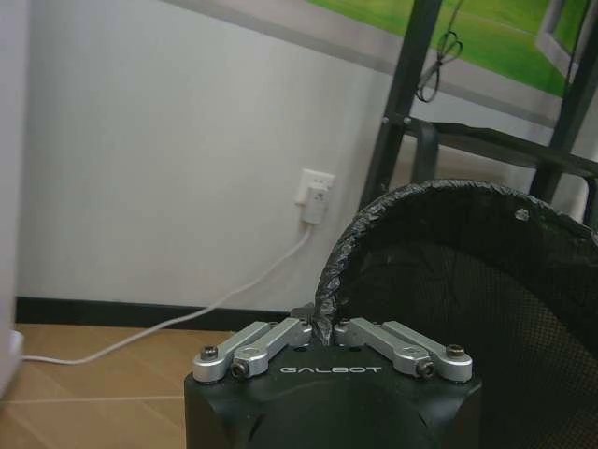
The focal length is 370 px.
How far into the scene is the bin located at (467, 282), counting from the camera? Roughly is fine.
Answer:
26 centimetres
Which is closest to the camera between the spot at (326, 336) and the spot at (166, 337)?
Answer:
The spot at (326, 336)
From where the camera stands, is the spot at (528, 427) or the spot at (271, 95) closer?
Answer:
The spot at (528, 427)
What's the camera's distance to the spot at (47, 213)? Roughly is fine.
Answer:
73 centimetres
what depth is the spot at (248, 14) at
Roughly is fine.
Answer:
74 centimetres
